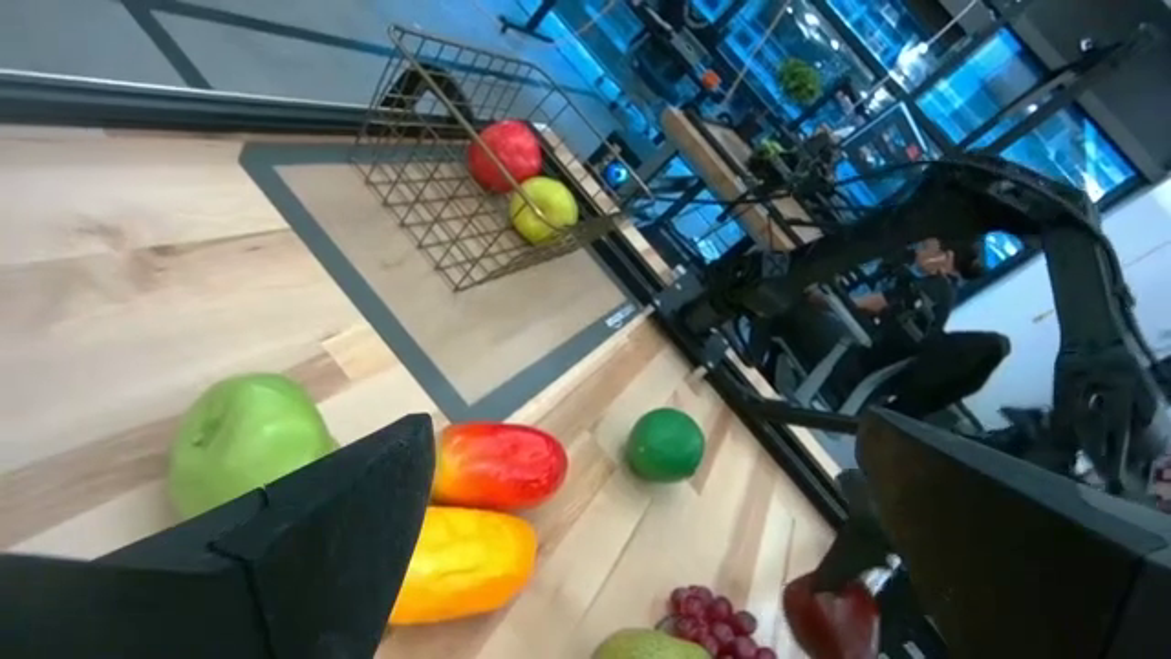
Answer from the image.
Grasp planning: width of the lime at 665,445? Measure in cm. Roughly 7.2 cm.
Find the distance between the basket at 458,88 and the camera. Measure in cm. Roughly 71.3 cm.
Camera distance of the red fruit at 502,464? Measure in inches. Roughly 14.5 in.
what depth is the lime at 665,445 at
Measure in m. Roughly 0.534 m.
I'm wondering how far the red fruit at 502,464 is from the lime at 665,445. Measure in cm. Roughly 20.7 cm.
